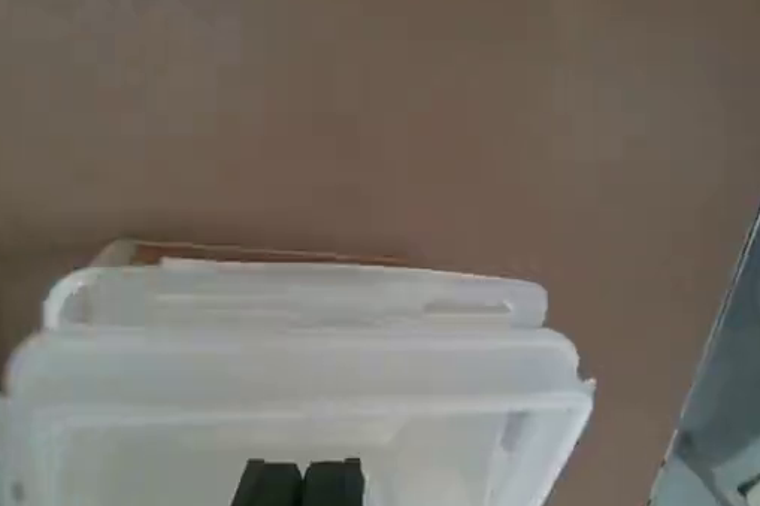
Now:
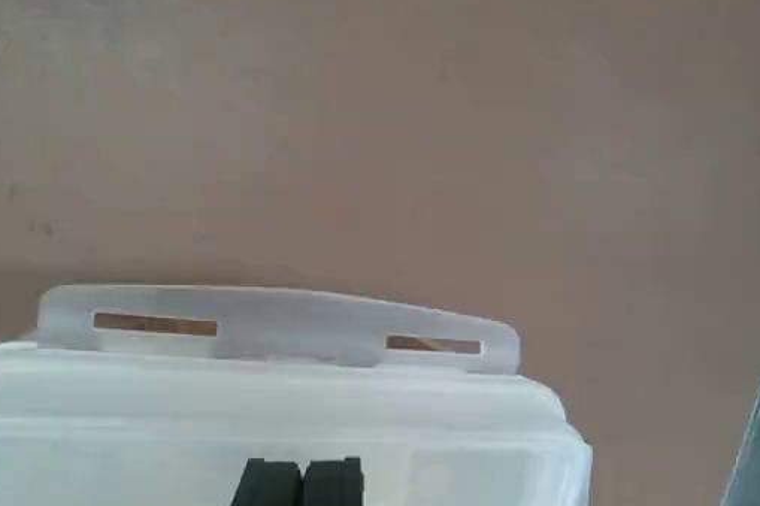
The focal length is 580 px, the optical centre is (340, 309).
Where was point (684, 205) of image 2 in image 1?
[656, 141]
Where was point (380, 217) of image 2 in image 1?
[381, 157]
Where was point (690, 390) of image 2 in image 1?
[658, 309]
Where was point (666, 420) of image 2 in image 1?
[636, 336]
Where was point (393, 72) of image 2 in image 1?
[392, 24]
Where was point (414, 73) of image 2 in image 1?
[411, 24]
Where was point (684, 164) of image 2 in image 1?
[657, 104]
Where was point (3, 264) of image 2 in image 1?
[54, 206]
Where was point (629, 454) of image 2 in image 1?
[602, 367]
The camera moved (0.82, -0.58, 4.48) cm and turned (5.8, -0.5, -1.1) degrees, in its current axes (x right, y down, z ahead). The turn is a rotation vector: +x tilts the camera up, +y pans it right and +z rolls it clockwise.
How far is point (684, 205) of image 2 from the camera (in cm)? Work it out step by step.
Same point in image 1: (656, 141)
Lens distortion: small
Corrected for the turn = (656, 141) rotated by (-5.8, 0.5, 1.1) degrees = (658, 208)
Shift in x = 658 - 684 = -26 px
Pixels from centre = 658 - 340 = 318 px
Depth = (focal length * move right - pixels from centre * move ahead) / shift = (580 * 0.82 - 318 * 4.48) / (-26) = (475.6 - 1424.64) / (-26) = -949.04 / (-26) = 36.5 cm
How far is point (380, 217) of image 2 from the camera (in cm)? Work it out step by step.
Same point in image 1: (381, 157)
Lens distortion: small
Corrected for the turn = (381, 157) rotated by (-5.8, 0.5, 1.1) degrees = (387, 219)
Shift in x = 387 - 380 = 7 px, too small to triangulate
Depth ~ 31.1 cm
